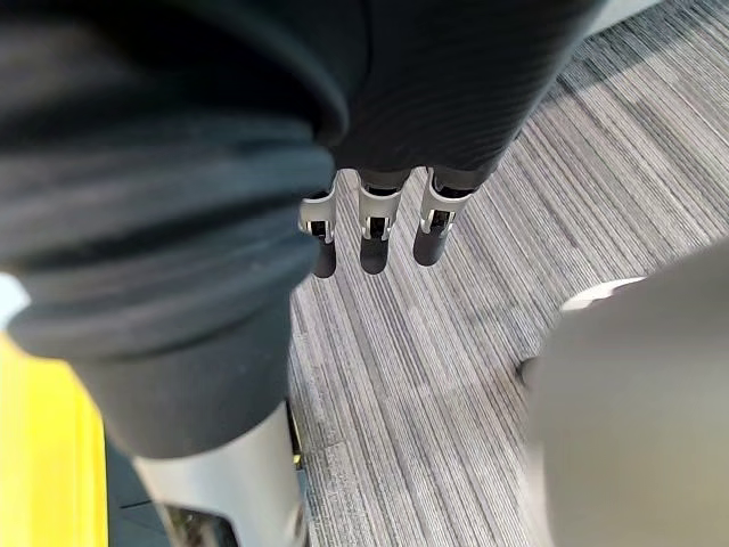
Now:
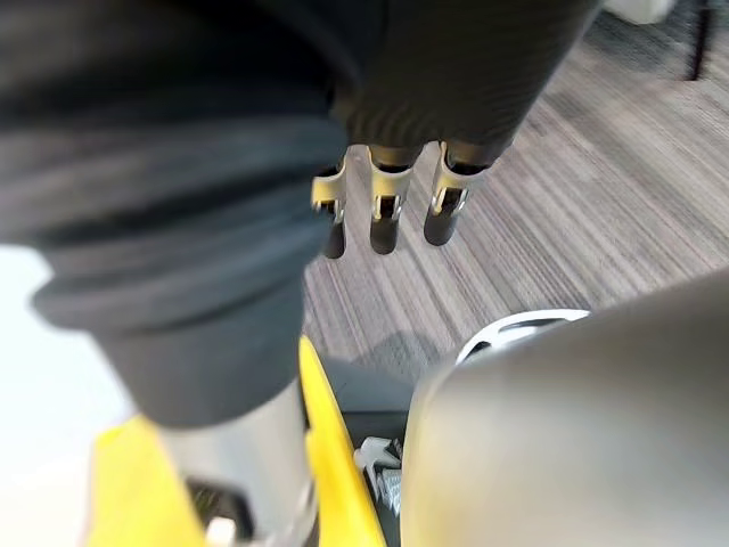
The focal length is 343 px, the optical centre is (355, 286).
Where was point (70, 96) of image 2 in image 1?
on the gripper
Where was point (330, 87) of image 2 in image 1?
on the gripper
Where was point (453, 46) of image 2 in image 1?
on the gripper
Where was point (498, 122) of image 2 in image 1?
on the gripper
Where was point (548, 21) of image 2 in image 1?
on the gripper
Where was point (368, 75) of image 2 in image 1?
on the gripper
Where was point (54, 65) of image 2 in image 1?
on the gripper
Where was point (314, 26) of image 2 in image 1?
on the gripper
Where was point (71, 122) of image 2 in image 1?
on the gripper
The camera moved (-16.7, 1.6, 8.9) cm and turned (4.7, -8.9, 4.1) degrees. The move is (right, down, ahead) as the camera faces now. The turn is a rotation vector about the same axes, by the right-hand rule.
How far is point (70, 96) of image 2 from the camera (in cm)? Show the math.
Match in image 1: it moves with the camera, so can't triangulate
Estimated depth ≈ 3.6 cm
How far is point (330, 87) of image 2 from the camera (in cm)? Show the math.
Match in image 1: it moves with the camera, so can't triangulate
Estimated depth ≈ 5.0 cm
